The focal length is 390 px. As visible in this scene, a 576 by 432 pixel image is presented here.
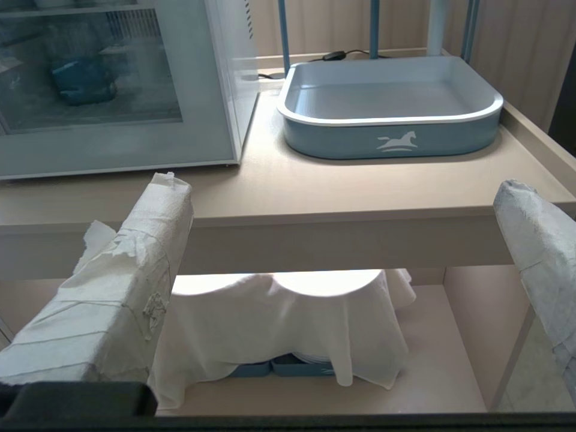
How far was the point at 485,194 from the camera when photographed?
46.3 cm

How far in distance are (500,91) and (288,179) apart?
0.825 metres

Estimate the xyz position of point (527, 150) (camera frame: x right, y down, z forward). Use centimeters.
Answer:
(34.1, -9.3, 53.5)

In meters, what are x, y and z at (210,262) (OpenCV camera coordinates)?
(-0.102, 0.062, 0.530)

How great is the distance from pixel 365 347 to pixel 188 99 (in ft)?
1.754

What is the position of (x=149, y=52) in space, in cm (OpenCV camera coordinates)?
(-16.7, -19.9, 48.7)

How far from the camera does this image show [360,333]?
72.0 centimetres

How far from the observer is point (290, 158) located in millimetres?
582

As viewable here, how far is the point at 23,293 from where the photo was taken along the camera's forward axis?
684 millimetres

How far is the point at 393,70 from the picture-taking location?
805 mm

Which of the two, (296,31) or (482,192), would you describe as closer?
(482,192)

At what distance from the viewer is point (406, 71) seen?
803 mm

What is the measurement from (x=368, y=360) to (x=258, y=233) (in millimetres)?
413

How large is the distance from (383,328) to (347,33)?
739 millimetres

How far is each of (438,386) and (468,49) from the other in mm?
686

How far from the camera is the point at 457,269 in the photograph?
0.873 metres

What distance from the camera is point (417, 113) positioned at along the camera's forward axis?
69.0cm

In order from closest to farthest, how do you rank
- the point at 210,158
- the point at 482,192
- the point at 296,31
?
the point at 482,192, the point at 210,158, the point at 296,31

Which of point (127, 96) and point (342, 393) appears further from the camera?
point (342, 393)

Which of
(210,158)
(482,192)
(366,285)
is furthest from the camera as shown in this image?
(366,285)

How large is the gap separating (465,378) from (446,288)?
0.787 feet

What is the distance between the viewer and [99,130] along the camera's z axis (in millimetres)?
539

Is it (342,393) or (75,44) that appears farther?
(342,393)
